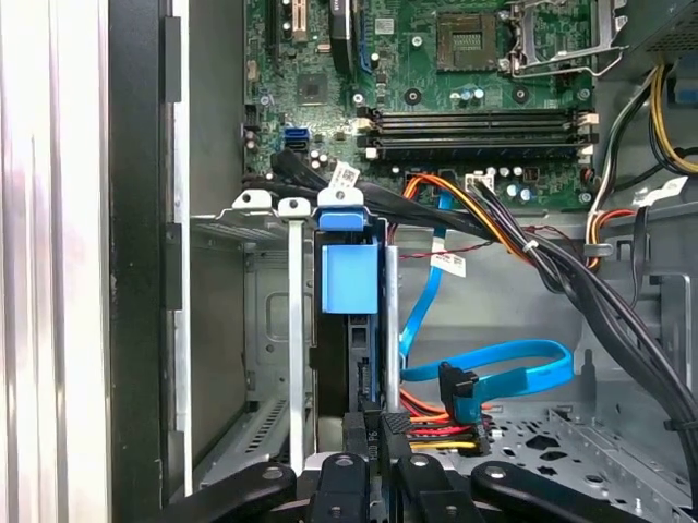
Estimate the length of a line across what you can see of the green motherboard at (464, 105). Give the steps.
Real size ~ 23.9 cm
Endpoints: (248, 105), (592, 105)
Size in pixels = 592 - 248 = 344 px
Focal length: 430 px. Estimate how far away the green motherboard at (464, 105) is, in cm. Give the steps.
Depth = focal length * real size / size in pixels = 430 * 23.9 / 344 = 29.9 cm
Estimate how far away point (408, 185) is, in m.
0.27
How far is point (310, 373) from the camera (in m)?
0.17
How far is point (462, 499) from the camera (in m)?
0.09
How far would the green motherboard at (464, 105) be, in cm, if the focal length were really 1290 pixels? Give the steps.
Depth = focal length * real size / size in pixels = 1290 * 23.9 / 344 = 89.6 cm
